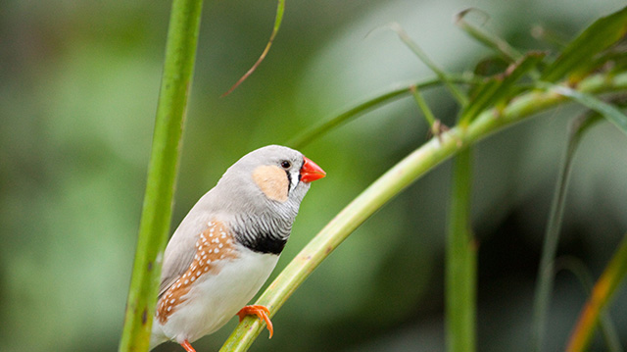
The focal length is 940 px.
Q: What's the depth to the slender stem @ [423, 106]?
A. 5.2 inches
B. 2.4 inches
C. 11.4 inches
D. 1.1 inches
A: C. 11.4 inches
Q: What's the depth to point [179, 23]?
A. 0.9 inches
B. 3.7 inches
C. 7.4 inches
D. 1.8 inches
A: C. 7.4 inches
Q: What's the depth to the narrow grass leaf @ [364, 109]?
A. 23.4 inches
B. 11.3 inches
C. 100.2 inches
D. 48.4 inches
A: B. 11.3 inches
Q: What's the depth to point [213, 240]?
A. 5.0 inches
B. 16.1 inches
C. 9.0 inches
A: C. 9.0 inches
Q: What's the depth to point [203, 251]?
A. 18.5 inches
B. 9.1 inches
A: B. 9.1 inches
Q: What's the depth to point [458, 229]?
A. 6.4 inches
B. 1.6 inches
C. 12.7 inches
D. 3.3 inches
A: C. 12.7 inches
